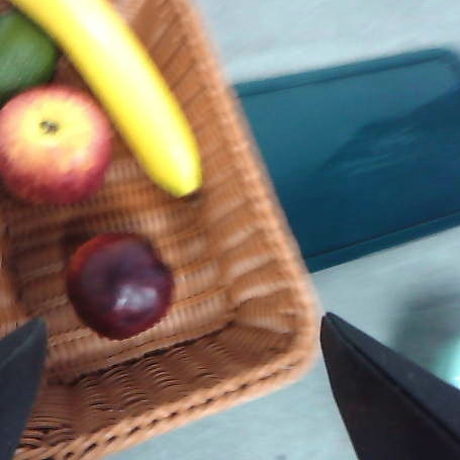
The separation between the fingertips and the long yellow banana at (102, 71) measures 21.0 centimeters.
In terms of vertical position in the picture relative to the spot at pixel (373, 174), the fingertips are further down.
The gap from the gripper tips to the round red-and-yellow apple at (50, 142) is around 16.4 centimeters.
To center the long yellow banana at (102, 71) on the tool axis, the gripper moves 5.3 centimeters to the left and 5.6 centimeters up.
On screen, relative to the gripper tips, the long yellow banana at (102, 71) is higher.
